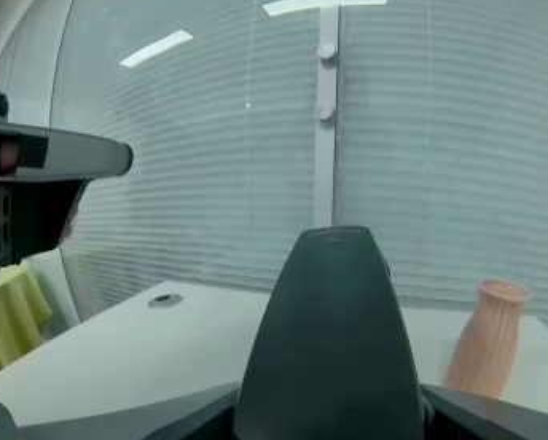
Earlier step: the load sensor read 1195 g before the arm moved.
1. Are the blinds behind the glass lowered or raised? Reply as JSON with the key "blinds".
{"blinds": "lowered"}
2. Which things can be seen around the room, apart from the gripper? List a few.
Table, pink vase, window blinds, yellow-green cloth
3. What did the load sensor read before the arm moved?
1195 g
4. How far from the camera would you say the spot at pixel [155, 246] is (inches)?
24.0
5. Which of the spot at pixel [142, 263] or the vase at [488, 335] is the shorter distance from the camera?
vase at [488, 335]
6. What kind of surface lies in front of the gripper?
A white tabletop
